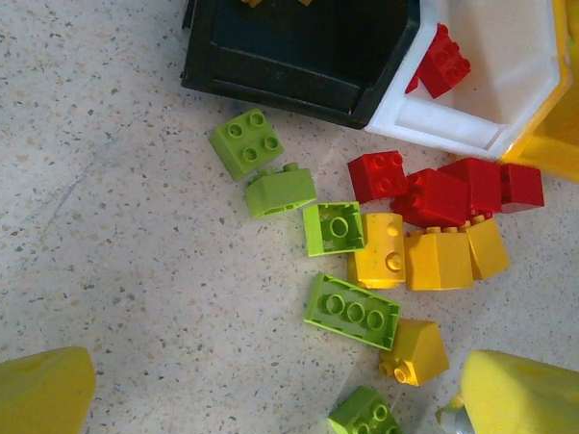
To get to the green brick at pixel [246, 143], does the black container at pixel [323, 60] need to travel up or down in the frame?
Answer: Down.
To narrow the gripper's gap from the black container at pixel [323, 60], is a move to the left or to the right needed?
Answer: Right.
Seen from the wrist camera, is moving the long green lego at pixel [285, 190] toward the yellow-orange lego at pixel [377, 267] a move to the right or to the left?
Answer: Right.
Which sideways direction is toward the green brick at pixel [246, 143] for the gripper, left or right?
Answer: Left.
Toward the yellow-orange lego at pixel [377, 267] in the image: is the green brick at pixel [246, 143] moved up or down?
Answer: Down.
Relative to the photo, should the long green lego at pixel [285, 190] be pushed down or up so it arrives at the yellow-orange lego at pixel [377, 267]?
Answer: Down.
